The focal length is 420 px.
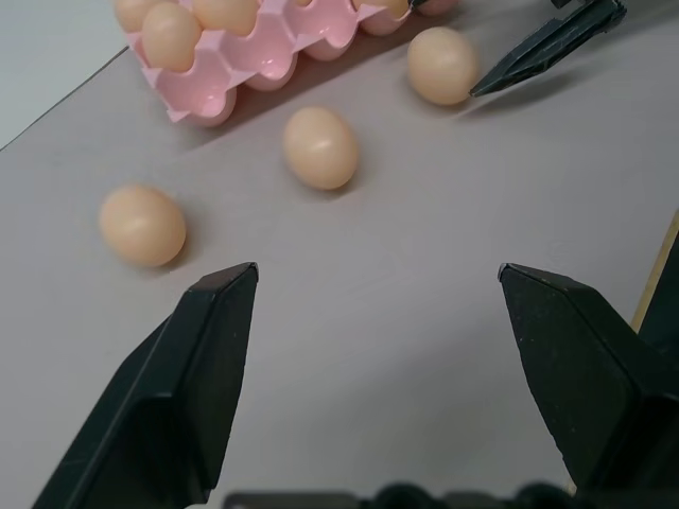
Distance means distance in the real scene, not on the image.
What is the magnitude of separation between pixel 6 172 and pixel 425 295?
0.284m

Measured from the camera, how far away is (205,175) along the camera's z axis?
251mm

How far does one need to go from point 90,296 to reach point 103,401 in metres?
0.188

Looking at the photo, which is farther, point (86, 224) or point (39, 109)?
point (39, 109)

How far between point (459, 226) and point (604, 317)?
145mm

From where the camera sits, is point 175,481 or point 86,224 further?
point 86,224

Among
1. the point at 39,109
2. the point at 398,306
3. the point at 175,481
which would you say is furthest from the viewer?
the point at 39,109

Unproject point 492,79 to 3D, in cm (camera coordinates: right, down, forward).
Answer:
(8.5, -9.8, 22.9)

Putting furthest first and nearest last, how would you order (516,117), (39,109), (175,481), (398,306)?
(39,109), (516,117), (398,306), (175,481)

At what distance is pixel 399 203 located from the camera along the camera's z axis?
22.4 centimetres

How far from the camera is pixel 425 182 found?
0.746ft

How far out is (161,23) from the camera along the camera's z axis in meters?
0.253

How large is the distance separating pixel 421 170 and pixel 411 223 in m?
0.035

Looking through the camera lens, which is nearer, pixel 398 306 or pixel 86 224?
pixel 398 306

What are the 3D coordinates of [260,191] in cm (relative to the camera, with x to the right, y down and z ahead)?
(-4.5, -3.8, 24.0)

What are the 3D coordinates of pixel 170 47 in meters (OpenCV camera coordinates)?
(-0.105, -0.130, 0.256)

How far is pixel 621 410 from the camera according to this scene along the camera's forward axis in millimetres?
61

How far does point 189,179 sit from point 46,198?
3.73 inches

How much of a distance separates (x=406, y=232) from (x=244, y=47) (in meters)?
0.162

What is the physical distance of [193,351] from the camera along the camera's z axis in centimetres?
6.3

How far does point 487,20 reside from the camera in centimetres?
28.0

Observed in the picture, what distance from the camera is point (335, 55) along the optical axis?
26.6 cm

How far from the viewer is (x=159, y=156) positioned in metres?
0.263
